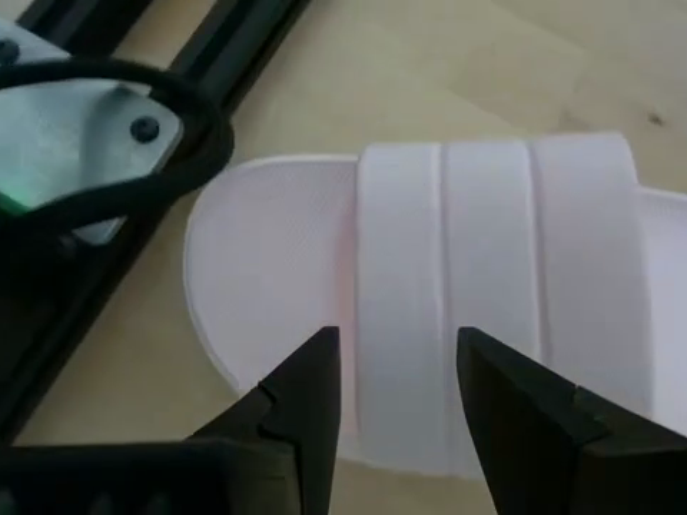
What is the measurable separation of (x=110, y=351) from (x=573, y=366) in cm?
14.7

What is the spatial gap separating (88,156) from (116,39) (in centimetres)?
6.8

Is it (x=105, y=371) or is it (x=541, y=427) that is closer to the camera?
(x=541, y=427)

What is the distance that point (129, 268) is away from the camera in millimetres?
164

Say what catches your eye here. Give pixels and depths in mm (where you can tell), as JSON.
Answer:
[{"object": "black frame rail", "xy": [168, 158], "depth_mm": 153}, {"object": "light pink slide", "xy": [497, 258]}]

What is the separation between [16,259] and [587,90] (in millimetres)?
204

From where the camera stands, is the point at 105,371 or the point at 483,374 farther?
the point at 105,371

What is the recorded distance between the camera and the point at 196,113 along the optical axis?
15.8 centimetres

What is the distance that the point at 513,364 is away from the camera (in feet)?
0.27

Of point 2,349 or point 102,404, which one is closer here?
point 2,349

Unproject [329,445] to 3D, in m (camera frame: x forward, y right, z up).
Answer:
(0.083, -0.002, -0.034)

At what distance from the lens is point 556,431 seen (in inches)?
2.47

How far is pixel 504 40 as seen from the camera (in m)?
0.18

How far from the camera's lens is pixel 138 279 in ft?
0.55

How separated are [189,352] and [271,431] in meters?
0.11

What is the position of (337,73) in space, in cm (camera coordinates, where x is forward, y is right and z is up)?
(18.2, -0.2, 7.2)

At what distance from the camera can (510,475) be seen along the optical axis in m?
0.08

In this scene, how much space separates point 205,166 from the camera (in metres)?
0.15
